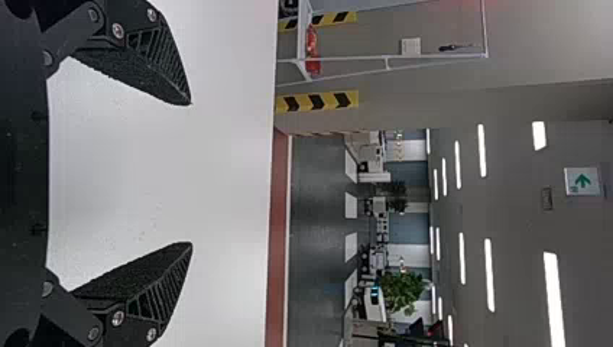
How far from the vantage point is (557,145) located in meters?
3.29

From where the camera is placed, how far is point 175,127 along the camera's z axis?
13.72 inches

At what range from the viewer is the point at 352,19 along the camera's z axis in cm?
230.4

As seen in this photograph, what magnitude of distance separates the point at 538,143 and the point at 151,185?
4371 mm

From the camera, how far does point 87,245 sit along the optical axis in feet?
0.81

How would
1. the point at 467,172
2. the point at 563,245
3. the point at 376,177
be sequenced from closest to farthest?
the point at 563,245 → the point at 467,172 → the point at 376,177

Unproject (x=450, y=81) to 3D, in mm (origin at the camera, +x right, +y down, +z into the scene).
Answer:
(906, -590, 2034)

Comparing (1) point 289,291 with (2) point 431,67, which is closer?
(2) point 431,67

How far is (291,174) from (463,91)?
1888mm

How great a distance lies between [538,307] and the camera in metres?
3.85

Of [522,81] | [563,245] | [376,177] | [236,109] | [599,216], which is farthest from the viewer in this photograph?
[376,177]

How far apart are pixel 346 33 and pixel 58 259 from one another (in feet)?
7.78

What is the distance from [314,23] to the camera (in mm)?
2373

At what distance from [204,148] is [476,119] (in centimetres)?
264.4

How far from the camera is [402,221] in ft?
44.35

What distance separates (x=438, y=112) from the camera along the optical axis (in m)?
2.38

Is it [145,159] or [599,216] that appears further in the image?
[599,216]

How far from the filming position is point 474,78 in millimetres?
1996

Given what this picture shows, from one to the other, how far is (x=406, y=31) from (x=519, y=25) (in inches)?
27.18

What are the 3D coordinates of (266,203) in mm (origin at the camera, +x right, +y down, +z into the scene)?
(-82, 57, 581)

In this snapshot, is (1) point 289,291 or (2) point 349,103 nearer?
(2) point 349,103

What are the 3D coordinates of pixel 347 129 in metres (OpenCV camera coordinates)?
(0.332, -0.389, 2.858)

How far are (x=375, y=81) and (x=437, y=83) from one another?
0.41 m
